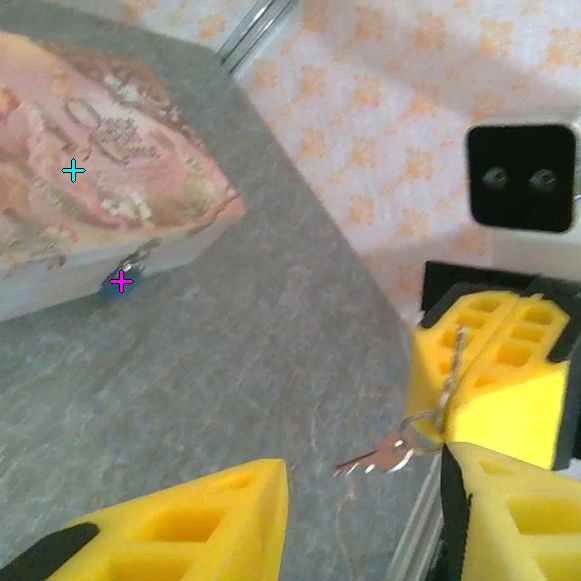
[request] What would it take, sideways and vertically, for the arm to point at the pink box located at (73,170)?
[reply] 19.6 centimetres to the left / 0.7 centimetres up.
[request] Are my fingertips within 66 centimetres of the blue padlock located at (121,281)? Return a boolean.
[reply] True
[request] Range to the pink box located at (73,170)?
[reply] 31.8 centimetres.
